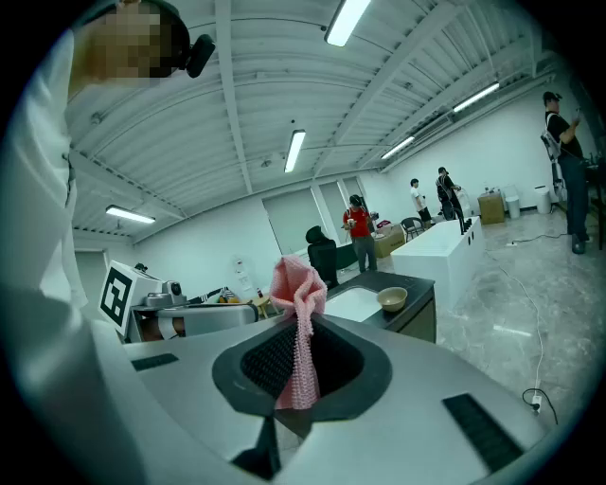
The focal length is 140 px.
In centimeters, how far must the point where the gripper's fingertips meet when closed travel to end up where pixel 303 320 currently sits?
1.5

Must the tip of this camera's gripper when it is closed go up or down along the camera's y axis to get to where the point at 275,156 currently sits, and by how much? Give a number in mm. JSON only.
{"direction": "up", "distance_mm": 1615}

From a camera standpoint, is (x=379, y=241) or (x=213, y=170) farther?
(x=379, y=241)

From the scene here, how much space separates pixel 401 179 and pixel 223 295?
6.525m

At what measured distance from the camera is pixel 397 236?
3.119m

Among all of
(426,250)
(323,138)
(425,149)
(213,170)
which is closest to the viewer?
(426,250)

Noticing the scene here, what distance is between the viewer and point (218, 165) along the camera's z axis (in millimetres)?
2168

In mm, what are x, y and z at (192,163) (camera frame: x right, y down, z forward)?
(-1859, -1299, 1794)

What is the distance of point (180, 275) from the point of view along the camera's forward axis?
2.931 meters

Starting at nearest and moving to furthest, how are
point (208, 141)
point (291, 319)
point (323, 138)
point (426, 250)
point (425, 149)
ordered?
point (291, 319) → point (426, 250) → point (208, 141) → point (323, 138) → point (425, 149)

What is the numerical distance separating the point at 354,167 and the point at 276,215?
10.092ft

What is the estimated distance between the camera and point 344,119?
2132 mm

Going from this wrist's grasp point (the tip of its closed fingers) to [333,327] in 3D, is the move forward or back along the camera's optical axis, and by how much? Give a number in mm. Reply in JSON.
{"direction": "back", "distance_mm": 27}

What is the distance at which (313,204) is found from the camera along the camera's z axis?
421.5 centimetres

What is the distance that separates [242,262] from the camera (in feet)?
10.867

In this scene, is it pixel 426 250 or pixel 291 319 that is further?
pixel 426 250

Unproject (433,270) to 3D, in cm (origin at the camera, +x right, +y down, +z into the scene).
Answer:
(121.1, 26.6, 108.5)

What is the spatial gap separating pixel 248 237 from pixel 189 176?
193.5cm

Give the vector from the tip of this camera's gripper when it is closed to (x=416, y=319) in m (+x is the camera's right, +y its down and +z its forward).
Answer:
(0.446, 0.255, 0.339)

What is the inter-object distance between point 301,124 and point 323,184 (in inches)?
94.11

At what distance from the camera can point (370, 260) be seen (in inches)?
95.98

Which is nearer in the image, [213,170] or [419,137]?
[213,170]

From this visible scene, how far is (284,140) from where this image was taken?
7.469ft

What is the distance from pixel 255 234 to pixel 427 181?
5.452 meters

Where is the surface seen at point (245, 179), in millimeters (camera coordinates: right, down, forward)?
(-1285, -1341, 2754)

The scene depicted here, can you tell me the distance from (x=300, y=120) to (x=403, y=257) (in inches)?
98.60

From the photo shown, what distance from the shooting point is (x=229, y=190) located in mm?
3199
